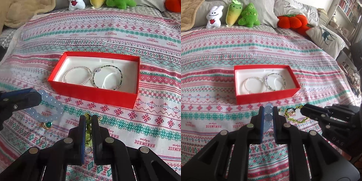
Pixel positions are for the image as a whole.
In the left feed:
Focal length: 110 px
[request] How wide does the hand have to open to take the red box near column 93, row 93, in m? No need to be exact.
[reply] 0.11
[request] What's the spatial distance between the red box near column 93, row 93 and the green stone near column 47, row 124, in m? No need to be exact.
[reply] 0.12
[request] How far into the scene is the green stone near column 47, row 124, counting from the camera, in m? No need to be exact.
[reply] 0.23
